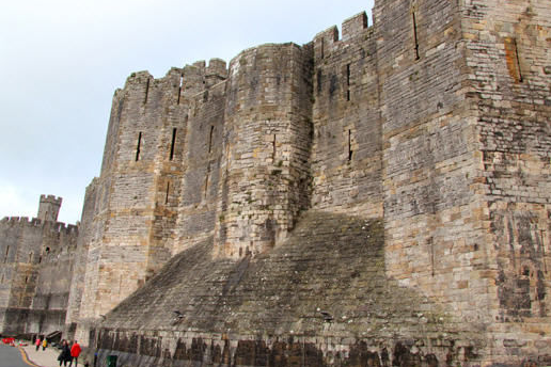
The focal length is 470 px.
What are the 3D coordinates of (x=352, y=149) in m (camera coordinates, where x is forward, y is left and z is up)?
(13.42, -2.21, 0.96)

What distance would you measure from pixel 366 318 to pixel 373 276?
1.25 meters

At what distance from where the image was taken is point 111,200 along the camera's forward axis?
1923cm

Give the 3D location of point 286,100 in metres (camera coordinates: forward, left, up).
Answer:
(14.59, -0.35, 2.57)

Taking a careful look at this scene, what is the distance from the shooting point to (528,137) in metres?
9.33

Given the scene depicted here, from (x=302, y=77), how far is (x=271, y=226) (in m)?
5.04

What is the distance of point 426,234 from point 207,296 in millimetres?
5976

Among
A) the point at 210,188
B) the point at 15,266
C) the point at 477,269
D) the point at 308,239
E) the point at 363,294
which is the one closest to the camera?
the point at 477,269

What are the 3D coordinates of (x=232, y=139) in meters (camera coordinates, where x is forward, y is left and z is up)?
(14.89, 1.37, 1.40)

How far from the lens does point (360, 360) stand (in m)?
8.95

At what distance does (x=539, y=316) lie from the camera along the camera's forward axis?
8.20m

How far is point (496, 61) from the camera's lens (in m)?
9.77

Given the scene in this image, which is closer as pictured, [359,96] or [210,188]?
[359,96]

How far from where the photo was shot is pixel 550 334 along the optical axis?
8078 mm

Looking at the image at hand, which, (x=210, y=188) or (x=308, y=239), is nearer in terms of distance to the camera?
(x=308, y=239)

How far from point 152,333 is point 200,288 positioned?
5.62 ft

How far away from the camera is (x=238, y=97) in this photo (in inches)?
598

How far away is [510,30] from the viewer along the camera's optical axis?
1000cm

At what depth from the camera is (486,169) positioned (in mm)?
9003

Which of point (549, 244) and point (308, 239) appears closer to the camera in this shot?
point (549, 244)

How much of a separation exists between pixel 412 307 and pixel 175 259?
34.7 ft

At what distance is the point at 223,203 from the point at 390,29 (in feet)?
22.5

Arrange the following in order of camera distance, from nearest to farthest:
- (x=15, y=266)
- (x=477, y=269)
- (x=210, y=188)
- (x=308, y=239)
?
(x=477, y=269)
(x=308, y=239)
(x=210, y=188)
(x=15, y=266)
